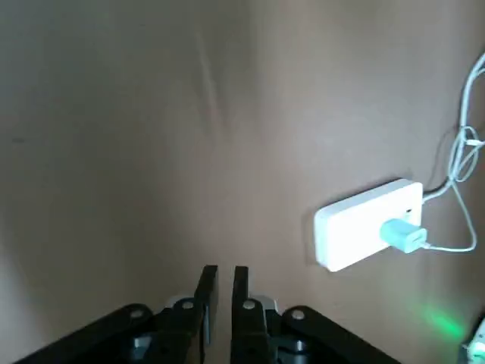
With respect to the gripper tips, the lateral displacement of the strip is 5.7 inches right.
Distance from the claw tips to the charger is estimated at 12.8 inches.
